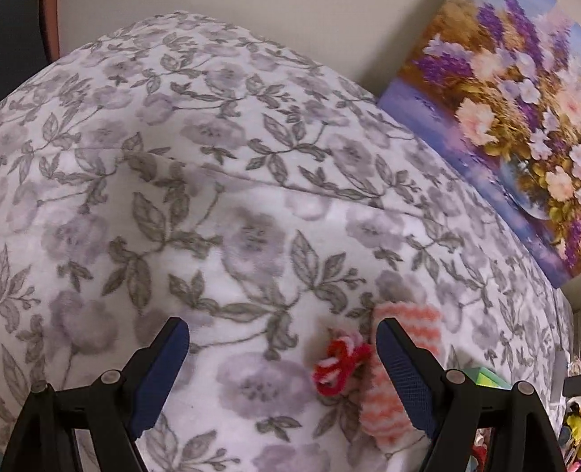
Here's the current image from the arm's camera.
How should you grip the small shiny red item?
Gently, with a light pinch

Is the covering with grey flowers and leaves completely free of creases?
No, it has creases

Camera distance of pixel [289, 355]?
8.2 inches

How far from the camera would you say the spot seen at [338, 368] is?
7.6 inches

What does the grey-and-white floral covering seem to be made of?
It seems to be made of soft fabric.

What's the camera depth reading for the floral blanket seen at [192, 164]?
9.5 inches

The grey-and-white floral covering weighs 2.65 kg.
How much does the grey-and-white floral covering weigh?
The grey-and-white floral covering weighs 2.65 kg.

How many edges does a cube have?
Twelve edges

